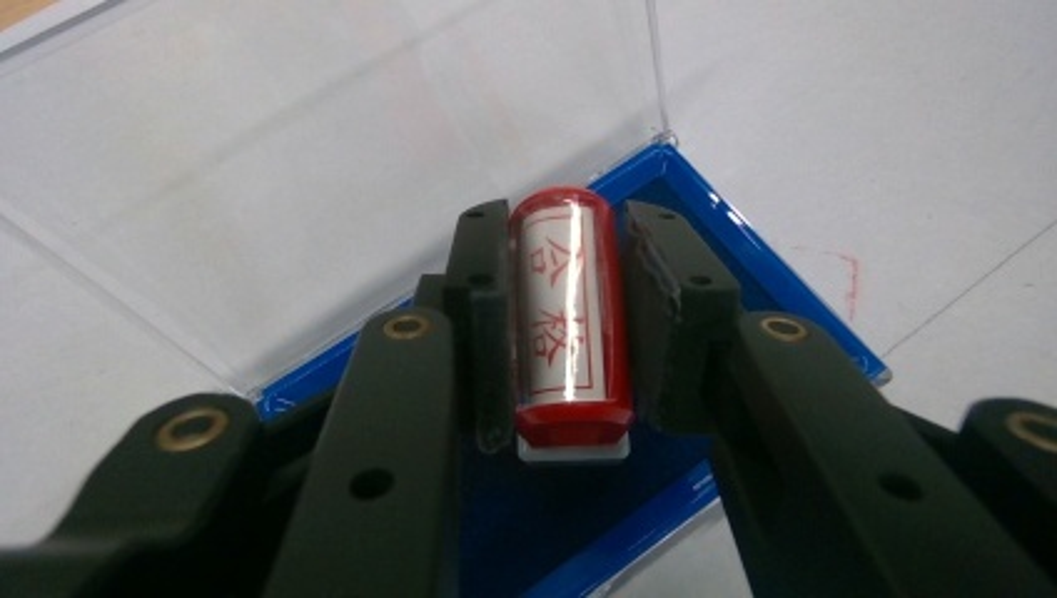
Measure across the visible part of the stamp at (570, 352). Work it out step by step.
Real size ≈ 5.4 cm
Edges: (561, 187), (577, 458)
Apparent size = √((577 − 561)² + (458 − 187)²) = 271 px
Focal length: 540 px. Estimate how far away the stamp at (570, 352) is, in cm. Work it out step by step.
Depth = focal length × real size / apparent size = 540 × 5.4 / 271 = 10.8 cm
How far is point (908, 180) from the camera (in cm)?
16.1
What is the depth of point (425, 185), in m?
0.176
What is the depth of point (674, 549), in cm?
13.1
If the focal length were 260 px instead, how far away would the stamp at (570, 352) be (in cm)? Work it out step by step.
Depth = focal length × real size / apparent size = 260 × 5.4 / 271 = 5.2 cm
